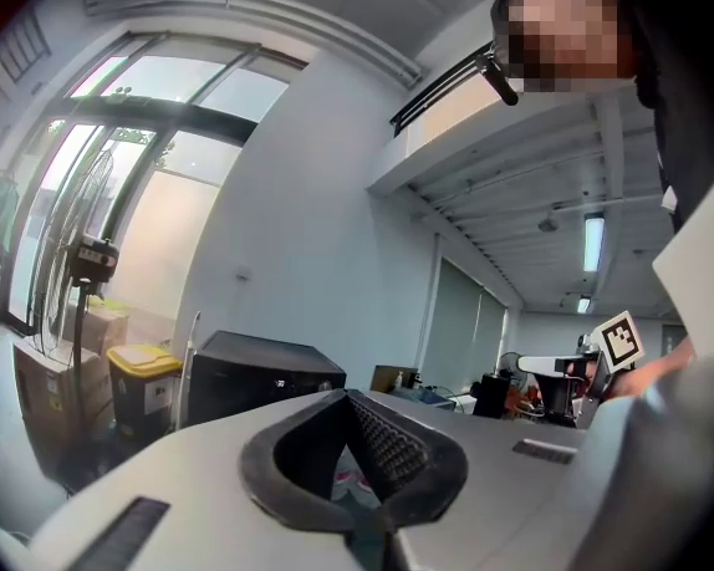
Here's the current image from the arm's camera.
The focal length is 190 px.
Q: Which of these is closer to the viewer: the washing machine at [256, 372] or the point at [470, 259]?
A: The washing machine at [256, 372].
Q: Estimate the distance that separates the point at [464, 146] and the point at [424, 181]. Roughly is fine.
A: 0.8 metres.
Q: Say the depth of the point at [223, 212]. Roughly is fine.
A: 1.1 metres.
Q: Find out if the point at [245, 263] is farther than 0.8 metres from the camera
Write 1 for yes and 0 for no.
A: 1
